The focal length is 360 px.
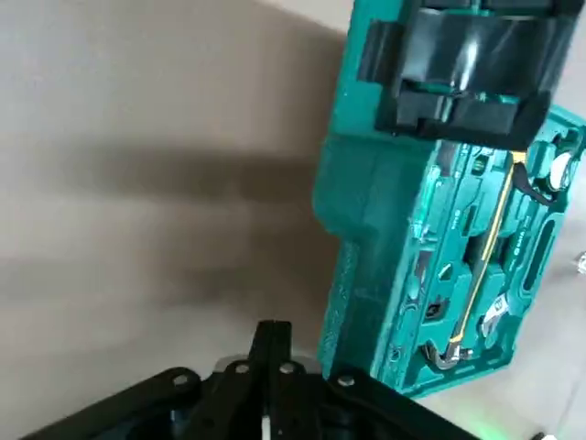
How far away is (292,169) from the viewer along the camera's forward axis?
0.901 feet

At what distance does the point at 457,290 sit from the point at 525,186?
0.380ft

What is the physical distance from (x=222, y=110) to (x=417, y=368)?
11.96 inches

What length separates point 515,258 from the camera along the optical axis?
375 mm

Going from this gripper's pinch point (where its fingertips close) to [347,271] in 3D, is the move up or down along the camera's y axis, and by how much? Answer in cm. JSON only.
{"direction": "up", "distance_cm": 2.9}

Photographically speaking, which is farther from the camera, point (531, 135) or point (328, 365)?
point (328, 365)

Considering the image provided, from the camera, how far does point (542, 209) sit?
1.175 ft

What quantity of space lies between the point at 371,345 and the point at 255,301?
150 millimetres

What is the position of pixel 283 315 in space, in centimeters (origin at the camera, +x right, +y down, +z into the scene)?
(-1.0, 7.9, 31.0)

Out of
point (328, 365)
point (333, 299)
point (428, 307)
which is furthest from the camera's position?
point (428, 307)

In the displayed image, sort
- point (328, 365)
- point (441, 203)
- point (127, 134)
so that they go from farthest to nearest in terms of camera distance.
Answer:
point (441, 203) > point (127, 134) > point (328, 365)

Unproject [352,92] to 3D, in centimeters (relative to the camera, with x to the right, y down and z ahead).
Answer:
(2.2, -5.0, 13.4)

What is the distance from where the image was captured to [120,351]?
0.249 m

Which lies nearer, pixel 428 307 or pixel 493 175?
pixel 493 175

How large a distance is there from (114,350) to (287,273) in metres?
0.139

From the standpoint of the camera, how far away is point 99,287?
230mm

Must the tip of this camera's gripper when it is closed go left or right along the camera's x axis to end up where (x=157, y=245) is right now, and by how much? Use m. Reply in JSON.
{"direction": "left", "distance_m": 0.084}

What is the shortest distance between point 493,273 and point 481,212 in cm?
7.8

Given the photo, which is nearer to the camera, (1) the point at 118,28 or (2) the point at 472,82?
(2) the point at 472,82

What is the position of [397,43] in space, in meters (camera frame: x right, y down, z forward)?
(0.034, -0.059, 0.115)

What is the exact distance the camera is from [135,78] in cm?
20.7

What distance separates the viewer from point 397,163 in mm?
136

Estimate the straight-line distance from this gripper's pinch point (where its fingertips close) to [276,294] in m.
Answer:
0.145

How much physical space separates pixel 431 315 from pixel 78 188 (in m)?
0.306

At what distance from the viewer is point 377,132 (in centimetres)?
13.3

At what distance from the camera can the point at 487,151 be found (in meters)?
0.279

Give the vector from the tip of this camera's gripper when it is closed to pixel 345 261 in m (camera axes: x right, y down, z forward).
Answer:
(0.032, -0.033, 0.011)
